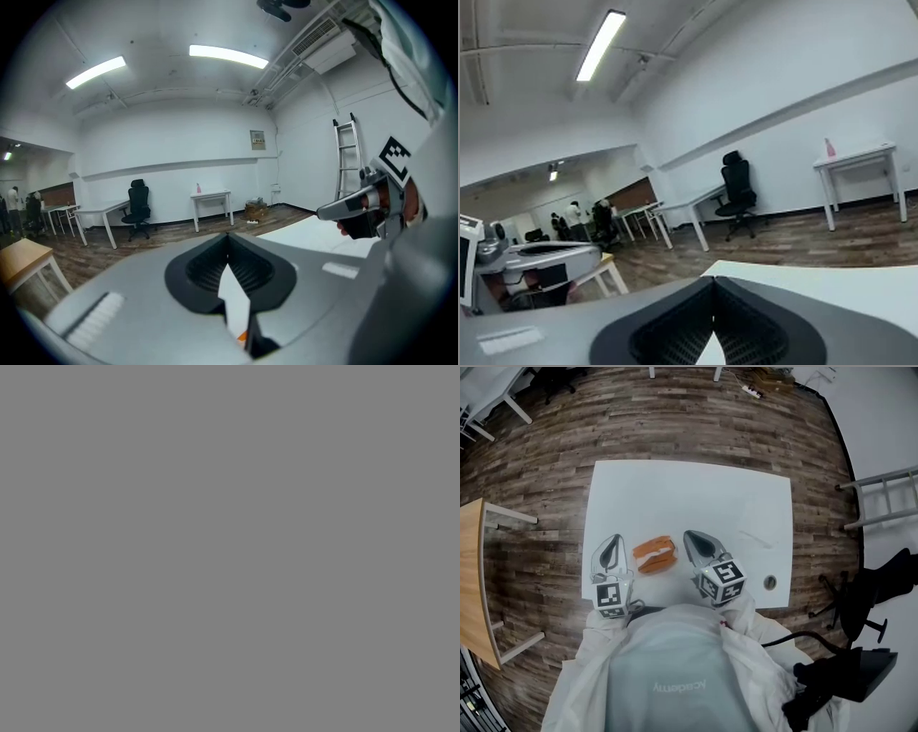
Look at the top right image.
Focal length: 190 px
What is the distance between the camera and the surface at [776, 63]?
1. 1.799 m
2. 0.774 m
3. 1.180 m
1. 1.799 m
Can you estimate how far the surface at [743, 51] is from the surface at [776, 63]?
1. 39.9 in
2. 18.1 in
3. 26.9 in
2. 18.1 in
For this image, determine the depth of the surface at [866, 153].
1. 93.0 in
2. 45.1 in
2. 45.1 in
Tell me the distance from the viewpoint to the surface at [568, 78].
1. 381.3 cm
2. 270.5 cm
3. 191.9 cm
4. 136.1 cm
2. 270.5 cm
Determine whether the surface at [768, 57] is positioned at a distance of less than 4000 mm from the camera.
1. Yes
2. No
1. Yes
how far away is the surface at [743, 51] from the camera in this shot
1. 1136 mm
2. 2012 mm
2. 2012 mm
